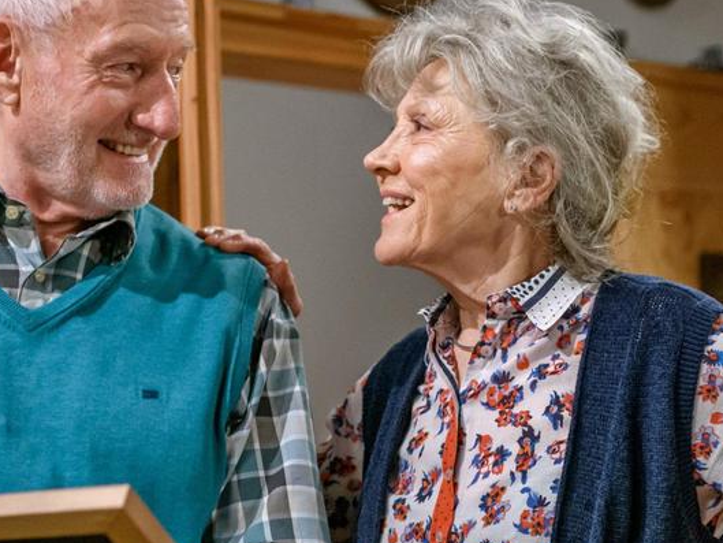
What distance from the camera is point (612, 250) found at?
202cm

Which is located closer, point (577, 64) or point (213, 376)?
point (213, 376)

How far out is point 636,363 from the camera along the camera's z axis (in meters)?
1.81

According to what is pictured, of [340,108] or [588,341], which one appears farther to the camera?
[340,108]

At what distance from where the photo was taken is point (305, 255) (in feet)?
17.2

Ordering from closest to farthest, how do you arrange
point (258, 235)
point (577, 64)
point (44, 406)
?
point (44, 406), point (577, 64), point (258, 235)

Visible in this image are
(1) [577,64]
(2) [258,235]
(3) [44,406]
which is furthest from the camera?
(2) [258,235]

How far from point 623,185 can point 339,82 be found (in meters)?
3.01

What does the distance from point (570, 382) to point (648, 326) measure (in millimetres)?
99

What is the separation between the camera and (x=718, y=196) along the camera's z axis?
19.2 feet

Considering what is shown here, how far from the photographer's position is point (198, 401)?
64.0 inches

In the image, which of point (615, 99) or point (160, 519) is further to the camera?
point (615, 99)

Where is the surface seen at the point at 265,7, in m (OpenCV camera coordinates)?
(-0.25, -0.69, 4.64)

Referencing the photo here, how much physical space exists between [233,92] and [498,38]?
3.21m

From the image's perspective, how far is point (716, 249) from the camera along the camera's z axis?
19.1 ft

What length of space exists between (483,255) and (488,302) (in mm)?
61

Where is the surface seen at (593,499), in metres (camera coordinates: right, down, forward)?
(0.23, 0.23, 1.76)

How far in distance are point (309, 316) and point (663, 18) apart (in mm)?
1616

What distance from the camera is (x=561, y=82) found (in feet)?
6.51

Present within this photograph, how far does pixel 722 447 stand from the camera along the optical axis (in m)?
1.77

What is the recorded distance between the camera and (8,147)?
5.67ft

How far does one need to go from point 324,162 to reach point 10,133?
11.8 ft

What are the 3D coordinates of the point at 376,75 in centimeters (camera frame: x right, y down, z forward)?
(2, -23, 210)
